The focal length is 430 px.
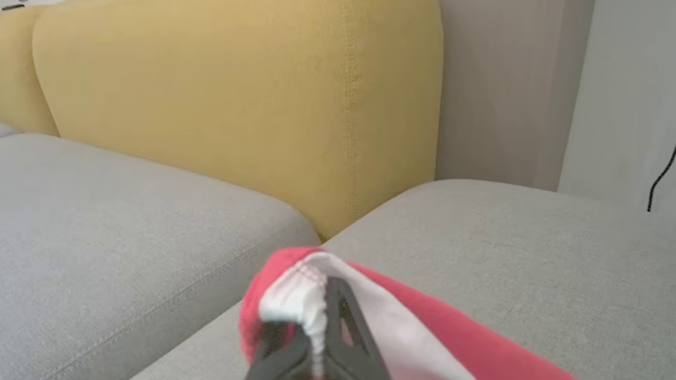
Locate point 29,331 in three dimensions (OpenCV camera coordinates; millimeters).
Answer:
(-337, 152, 432)

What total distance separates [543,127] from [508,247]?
1.402 ft

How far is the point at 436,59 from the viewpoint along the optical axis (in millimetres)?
804

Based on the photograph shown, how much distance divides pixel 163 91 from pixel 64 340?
606mm

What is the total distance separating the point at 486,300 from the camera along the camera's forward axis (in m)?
0.383

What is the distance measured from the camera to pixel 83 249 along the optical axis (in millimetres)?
562

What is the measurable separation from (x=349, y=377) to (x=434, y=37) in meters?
0.791

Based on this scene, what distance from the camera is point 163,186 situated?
765mm

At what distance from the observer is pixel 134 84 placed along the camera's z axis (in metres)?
0.969

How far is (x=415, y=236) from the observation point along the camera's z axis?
0.509 meters

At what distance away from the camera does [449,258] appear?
0.455 metres

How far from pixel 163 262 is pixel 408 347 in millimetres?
509

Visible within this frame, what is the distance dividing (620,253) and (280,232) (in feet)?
1.423

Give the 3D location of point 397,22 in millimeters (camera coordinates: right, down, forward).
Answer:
(86, -245, 689)

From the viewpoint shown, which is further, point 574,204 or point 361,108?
point 361,108

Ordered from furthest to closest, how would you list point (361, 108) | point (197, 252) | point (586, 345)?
point (361, 108)
point (197, 252)
point (586, 345)

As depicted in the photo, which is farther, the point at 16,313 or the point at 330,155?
the point at 330,155

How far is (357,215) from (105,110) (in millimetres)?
756

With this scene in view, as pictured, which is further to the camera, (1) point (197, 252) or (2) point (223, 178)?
(2) point (223, 178)

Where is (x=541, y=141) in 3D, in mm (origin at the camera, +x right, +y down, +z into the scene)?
(369, -85, 825)

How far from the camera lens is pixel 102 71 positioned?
3.418 feet

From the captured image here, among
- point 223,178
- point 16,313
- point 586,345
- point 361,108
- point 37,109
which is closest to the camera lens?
point 586,345

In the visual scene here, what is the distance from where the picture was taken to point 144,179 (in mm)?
803
